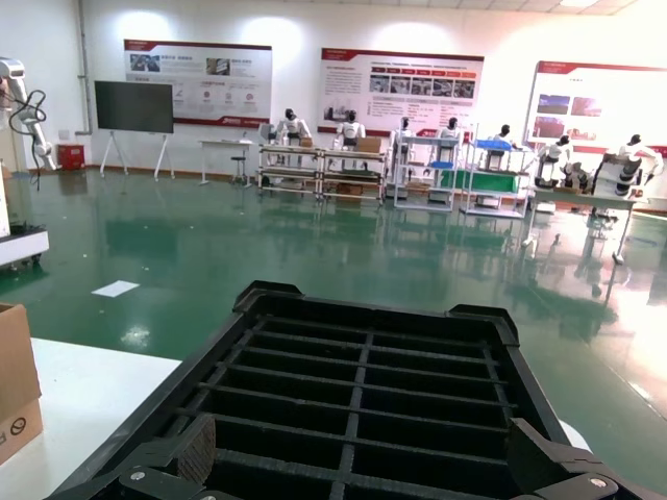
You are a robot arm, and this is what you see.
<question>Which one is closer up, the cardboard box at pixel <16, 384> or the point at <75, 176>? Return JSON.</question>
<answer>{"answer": "cardboard box at pixel <16, 384>"}</answer>
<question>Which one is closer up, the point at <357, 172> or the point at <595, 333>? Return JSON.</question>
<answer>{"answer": "point at <595, 333>"}</answer>
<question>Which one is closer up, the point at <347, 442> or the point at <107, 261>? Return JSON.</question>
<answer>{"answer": "point at <347, 442>"}</answer>
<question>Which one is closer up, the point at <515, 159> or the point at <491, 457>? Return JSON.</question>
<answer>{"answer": "point at <491, 457>"}</answer>
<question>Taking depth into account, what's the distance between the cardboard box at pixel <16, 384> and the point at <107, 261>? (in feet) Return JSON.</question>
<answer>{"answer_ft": 9.8}</answer>
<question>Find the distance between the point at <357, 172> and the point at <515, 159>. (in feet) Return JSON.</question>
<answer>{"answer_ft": 6.9}</answer>
